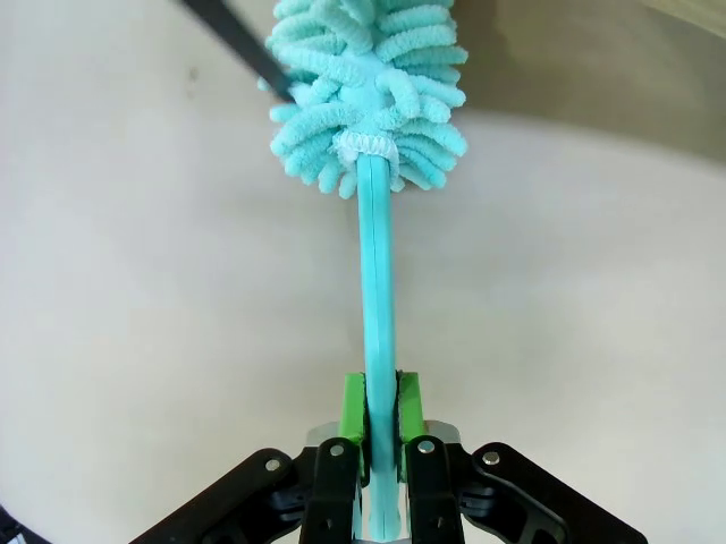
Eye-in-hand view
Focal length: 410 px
Prompt: How much more depth does the spot at column 626, row 385 have than the spot at column 444, row 110? No need to be exact.
Response: The spot at column 626, row 385 sits 8 cm further back.

Prompt: What's the as-the-crow-flies distance from the spot at column 482, row 39 to the spot at column 444, row 110? No need to be exact.
Response: Roughly 11 cm.

Prompt: Judge whether the spot at column 608, row 464 lies more than 36 cm away from the camera.
Response: nope

Prompt: Taking the spot at column 634, row 351 as the reference, how far behind it is the spot at column 17, row 266 in depth? No need to be exact.
Response: Roughly 3 cm.

Prompt: How far is the spot at column 471, row 271 from me, looking through this camera? No need to be exact.
Response: Its depth is about 21 cm.

Prompt: Does the spot at column 482, row 39 fall at a range of less than 26 cm from the camera?
Response: yep

